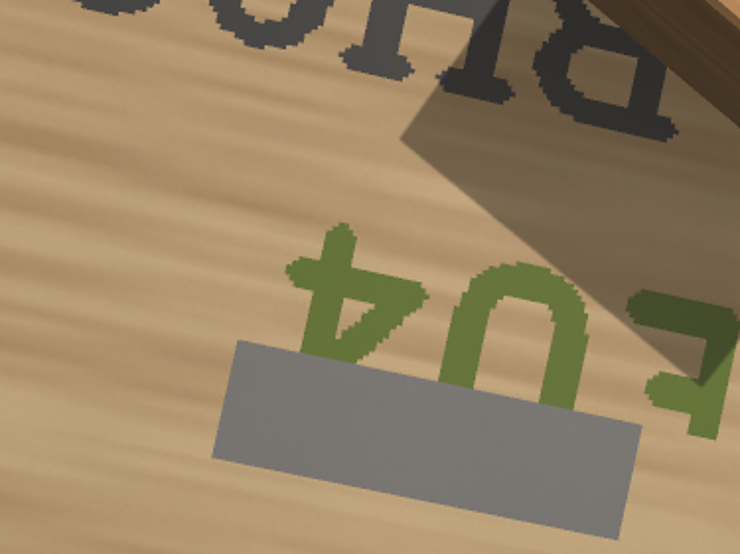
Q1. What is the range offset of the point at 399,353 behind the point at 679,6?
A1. Around 2 cm.

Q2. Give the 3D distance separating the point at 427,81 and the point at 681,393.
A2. Around 6 cm.

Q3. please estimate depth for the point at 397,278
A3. Around 16 cm.

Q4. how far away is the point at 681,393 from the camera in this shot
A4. Around 16 cm.

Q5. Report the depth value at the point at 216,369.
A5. Around 16 cm.

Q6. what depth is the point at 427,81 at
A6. Around 16 cm.

